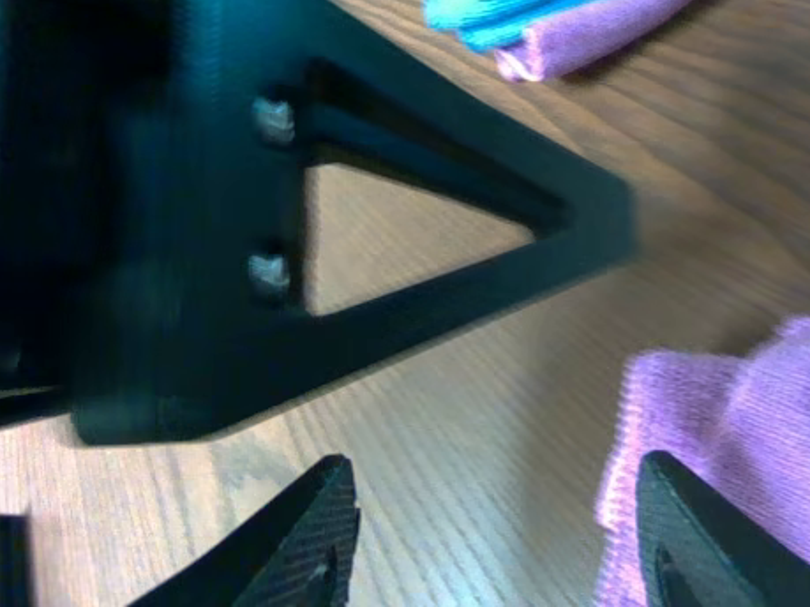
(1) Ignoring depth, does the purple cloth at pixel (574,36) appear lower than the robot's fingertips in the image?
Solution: No.
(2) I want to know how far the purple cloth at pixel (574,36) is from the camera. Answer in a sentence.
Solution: Relative to the camera, the purple cloth at pixel (574,36) sits at a depth of 23.5 cm.
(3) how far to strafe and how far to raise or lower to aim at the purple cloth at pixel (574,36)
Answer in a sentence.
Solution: The end effector points straight at the purple cloth at pixel (574,36) after shifting 3.4 cm right and 6.7 cm up.
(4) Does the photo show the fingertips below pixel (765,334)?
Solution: Yes.
